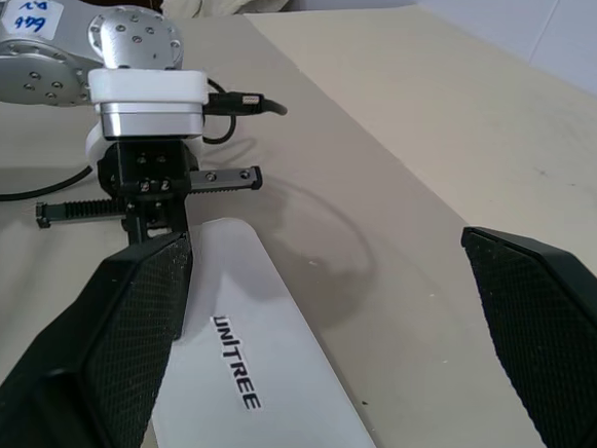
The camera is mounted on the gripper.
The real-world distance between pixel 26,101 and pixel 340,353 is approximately 25.3 centimetres.
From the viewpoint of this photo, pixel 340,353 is 24.0 centimetres away.
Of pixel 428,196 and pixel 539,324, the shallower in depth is pixel 539,324.
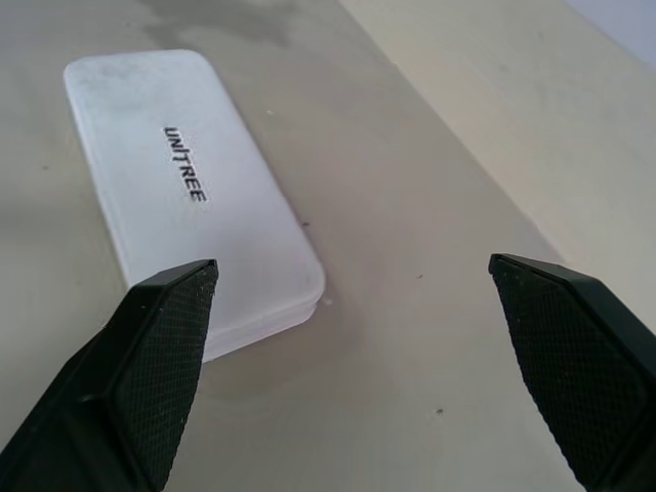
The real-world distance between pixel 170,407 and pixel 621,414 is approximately 7.3 centimetres.
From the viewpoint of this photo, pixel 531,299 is 8.4 centimetres away.
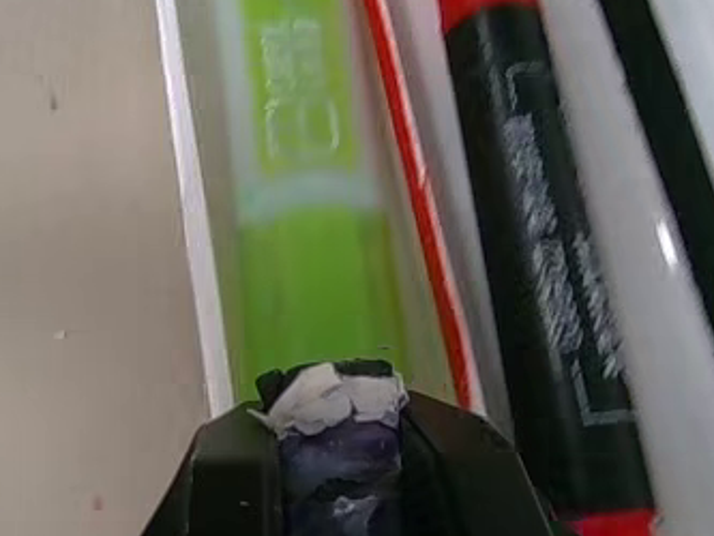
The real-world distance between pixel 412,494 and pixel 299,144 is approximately 8.1 centimetres.
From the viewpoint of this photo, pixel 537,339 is 13.9 centimetres away.
